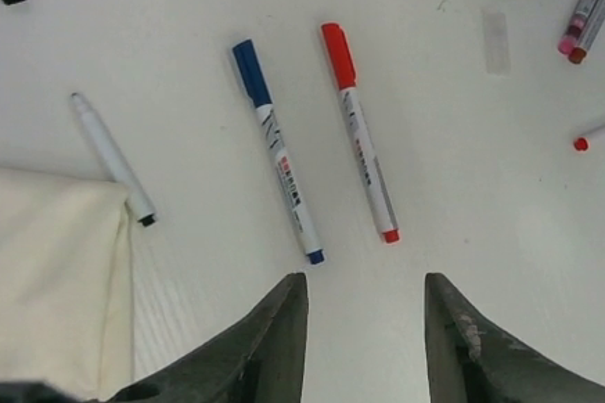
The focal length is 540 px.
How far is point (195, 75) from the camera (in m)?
0.32
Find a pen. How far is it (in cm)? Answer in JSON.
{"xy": [245, 54], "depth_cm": 31.6}
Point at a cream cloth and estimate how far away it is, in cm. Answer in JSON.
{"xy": [26, 301], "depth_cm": 27.7}
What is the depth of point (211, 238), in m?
0.32
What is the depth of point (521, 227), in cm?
36.8
